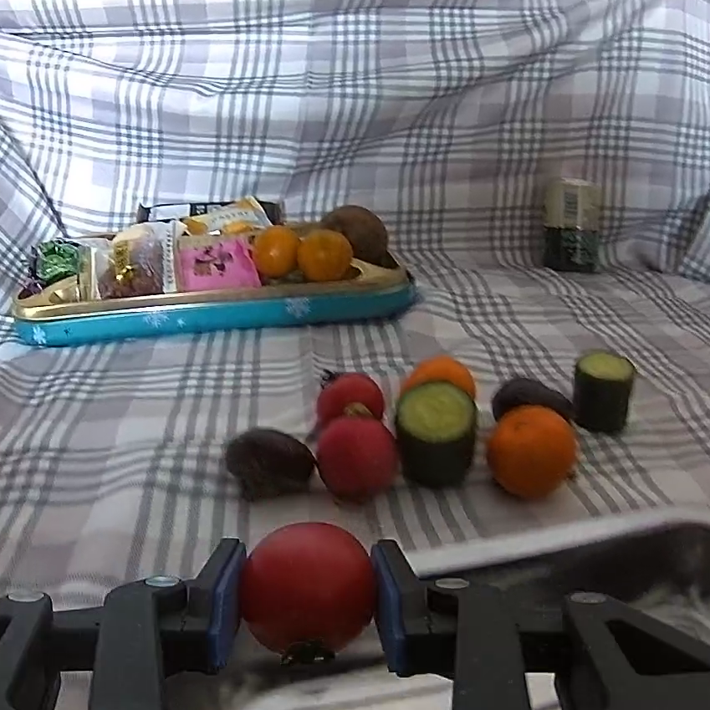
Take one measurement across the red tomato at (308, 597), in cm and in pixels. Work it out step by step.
True span ≈ 3.2 cm
Opposite edges: (308, 522), (308, 661)
Span in the image = 661 - 522 = 139 px
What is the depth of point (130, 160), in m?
0.57
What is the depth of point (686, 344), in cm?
42.7
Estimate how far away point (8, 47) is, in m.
0.48
